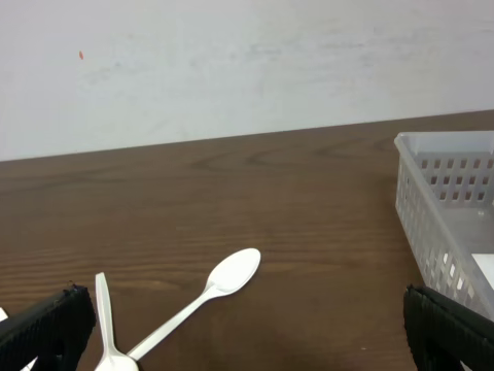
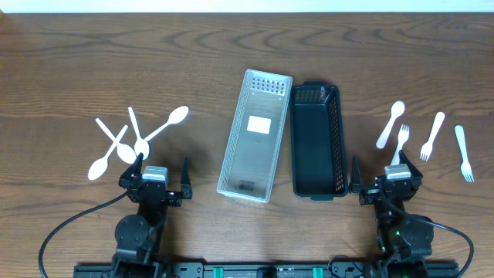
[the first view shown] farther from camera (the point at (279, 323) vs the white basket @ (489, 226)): the white basket @ (489, 226)
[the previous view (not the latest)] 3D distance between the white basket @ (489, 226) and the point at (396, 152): 19.4 cm
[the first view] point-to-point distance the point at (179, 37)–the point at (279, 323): 44.5 cm
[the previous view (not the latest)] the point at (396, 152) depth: 52.1 cm
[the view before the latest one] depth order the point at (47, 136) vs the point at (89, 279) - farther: the point at (47, 136)
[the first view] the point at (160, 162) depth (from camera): 55.2 cm
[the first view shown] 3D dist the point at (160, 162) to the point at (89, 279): 25.5 cm
